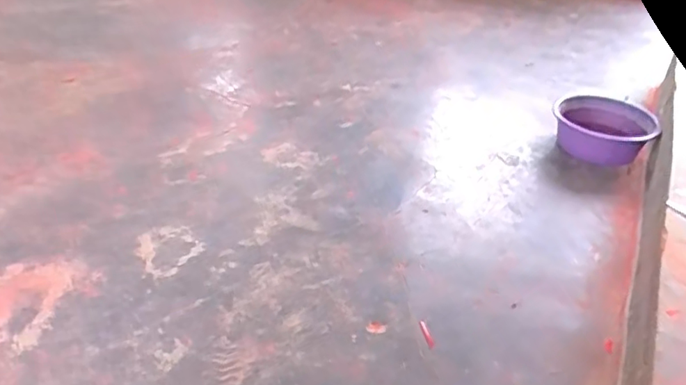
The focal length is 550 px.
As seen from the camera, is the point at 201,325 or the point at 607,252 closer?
the point at 201,325

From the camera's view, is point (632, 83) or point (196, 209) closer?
point (196, 209)

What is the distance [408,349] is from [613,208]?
71.0 cm

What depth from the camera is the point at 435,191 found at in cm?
139.0

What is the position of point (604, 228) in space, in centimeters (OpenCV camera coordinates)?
(62.1, 8.5, 130.5)

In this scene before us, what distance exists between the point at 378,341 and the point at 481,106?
1003mm

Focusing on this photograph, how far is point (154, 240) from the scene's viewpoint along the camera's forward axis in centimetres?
122.7

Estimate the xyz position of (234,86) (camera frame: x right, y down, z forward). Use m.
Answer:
(-0.370, -0.363, 1.876)

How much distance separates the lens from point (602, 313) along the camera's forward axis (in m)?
1.073

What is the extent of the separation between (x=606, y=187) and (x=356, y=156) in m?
0.660

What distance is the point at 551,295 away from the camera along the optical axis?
3.648ft

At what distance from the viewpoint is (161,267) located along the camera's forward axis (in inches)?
45.24

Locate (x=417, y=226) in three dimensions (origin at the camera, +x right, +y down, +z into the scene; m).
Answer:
(0.171, 0.079, 1.253)

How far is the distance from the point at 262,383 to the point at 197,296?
24.6cm

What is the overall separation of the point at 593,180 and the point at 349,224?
69.5cm

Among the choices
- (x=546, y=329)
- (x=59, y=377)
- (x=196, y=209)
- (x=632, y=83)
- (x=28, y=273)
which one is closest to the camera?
(x=59, y=377)

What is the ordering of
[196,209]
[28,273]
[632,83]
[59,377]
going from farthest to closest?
[632,83], [196,209], [28,273], [59,377]

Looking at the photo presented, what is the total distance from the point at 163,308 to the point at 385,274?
44.5cm

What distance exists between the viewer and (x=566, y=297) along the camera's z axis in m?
1.110

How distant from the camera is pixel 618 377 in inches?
37.19

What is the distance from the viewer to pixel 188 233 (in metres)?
1.231

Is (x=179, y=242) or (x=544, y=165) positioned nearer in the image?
(x=179, y=242)

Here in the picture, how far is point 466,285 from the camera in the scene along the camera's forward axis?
3.705ft
